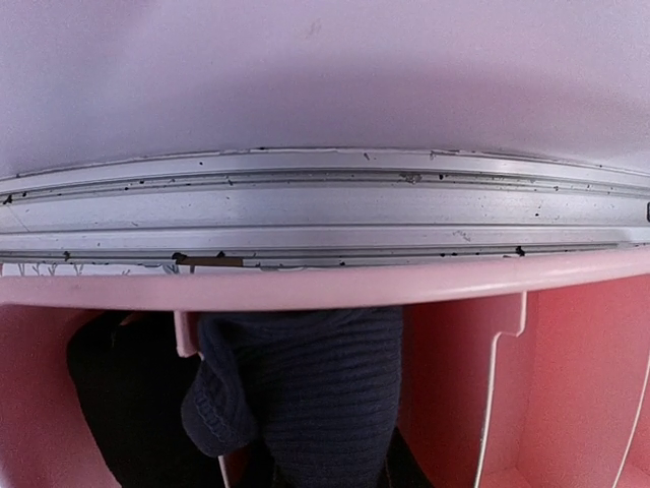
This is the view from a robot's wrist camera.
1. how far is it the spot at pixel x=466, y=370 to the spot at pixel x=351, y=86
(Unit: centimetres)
About 8.6 cm
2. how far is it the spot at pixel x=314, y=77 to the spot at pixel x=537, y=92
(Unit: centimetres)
About 7.3 cm
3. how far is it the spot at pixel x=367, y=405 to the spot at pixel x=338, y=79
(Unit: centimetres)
About 8.6 cm
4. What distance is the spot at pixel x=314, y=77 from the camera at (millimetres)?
About 94 mm
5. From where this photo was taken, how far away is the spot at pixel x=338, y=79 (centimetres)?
About 9.5 cm
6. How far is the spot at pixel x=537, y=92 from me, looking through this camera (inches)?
About 3.6 in
